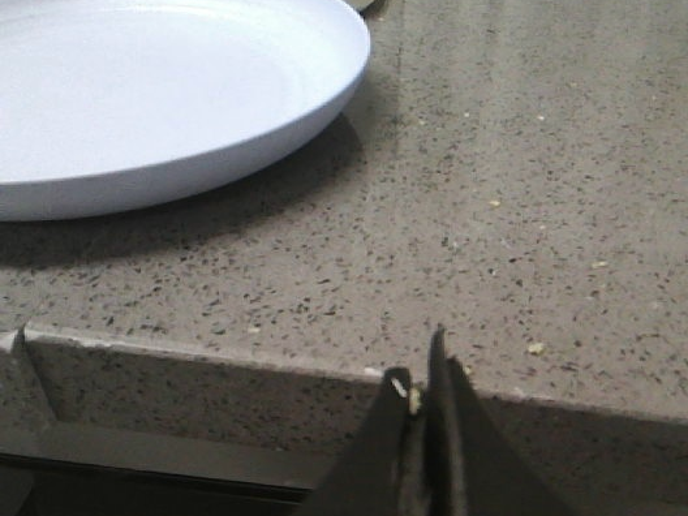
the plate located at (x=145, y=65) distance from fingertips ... 255 millimetres.
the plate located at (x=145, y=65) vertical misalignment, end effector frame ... 40 millimetres up.
